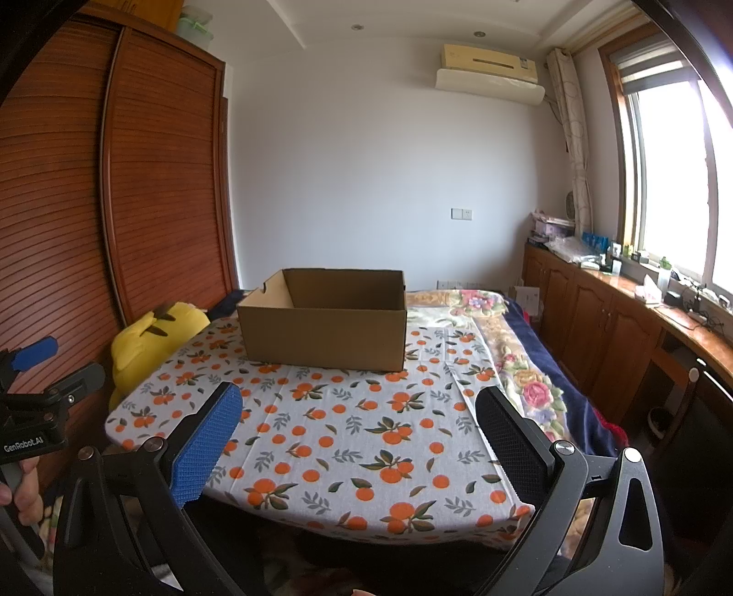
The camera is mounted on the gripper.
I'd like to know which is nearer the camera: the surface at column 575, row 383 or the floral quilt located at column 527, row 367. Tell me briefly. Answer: The floral quilt located at column 527, row 367 is nearer.
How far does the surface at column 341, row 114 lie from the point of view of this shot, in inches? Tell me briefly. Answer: Estimated at 72.5 in.
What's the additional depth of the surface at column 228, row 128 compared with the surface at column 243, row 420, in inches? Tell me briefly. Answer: Approximately 61.6 in.
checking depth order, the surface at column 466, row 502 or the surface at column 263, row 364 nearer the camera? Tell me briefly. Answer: The surface at column 466, row 502 sits closer.
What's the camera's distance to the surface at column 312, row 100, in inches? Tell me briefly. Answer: Around 71.3 in.
